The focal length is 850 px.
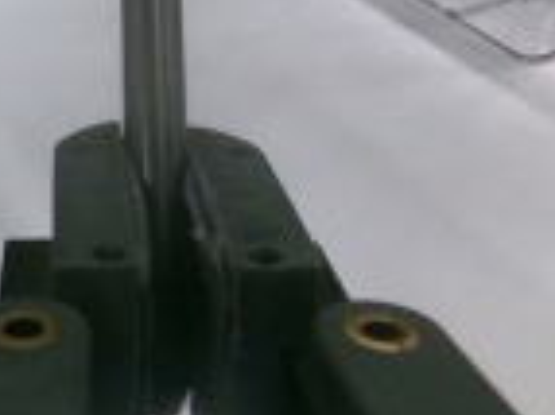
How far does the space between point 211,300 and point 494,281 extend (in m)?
0.179

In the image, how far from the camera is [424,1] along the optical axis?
0.374 m

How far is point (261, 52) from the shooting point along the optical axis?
34.8 cm

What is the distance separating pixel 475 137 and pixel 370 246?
0.065m

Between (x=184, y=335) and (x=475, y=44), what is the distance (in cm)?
27.9

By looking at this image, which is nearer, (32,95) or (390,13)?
(32,95)

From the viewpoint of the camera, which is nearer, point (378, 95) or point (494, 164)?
point (494, 164)

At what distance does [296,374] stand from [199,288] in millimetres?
15

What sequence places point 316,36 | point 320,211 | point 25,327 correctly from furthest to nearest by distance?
1. point 316,36
2. point 320,211
3. point 25,327

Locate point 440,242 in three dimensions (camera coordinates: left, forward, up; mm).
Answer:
(-45, 264, -10)

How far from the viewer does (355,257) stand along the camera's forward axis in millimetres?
258

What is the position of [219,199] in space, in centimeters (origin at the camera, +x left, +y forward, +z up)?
(0.6, 8.8, 0.1)

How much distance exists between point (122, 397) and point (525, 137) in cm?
24.5

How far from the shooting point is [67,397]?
62 millimetres

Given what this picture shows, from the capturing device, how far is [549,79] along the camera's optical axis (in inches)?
12.88

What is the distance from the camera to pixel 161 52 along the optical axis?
10.0 cm

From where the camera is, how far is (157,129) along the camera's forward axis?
0.100 m

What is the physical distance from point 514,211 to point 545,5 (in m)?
0.094

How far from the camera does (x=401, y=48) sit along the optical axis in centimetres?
34.7

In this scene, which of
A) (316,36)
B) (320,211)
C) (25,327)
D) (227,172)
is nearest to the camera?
(25,327)

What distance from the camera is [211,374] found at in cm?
8.5

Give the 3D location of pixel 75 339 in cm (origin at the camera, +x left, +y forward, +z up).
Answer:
(1.7, 6.9, -1.1)

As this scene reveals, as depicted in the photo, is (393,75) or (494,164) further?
(393,75)
